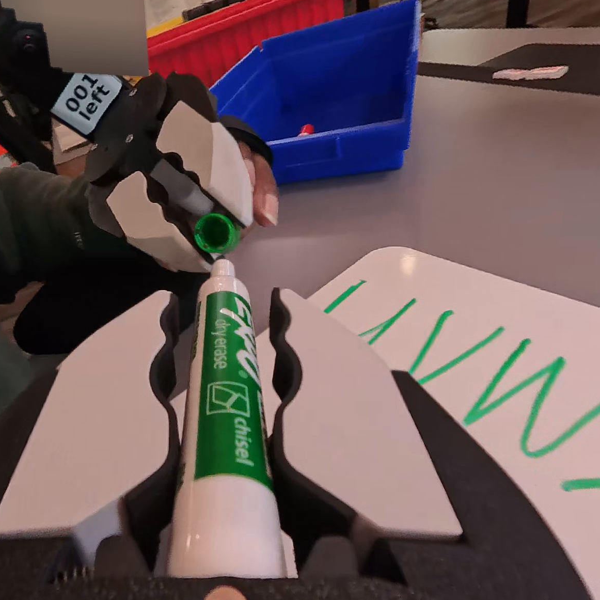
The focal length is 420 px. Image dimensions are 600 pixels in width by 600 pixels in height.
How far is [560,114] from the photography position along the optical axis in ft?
1.557

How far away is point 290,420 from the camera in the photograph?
8.0 cm

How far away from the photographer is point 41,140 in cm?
114.3

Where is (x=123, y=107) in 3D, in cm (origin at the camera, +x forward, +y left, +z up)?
(24.2, 10.9, 11.7)

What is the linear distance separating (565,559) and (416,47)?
0.427 metres

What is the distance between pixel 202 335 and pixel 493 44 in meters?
0.796

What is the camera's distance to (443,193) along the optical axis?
1.301 ft

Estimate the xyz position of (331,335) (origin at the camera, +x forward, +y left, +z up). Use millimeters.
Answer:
(108, -7, -9)

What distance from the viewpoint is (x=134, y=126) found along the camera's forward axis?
0.744 feet

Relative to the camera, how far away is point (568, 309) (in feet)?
0.878

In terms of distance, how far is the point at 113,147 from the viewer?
9.11 inches

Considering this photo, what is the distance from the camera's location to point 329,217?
0.403m

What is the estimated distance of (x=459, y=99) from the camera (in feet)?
1.861

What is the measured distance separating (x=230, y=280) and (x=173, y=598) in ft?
0.290

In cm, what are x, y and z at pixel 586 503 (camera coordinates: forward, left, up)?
(18.4, -10.9, -8.1)
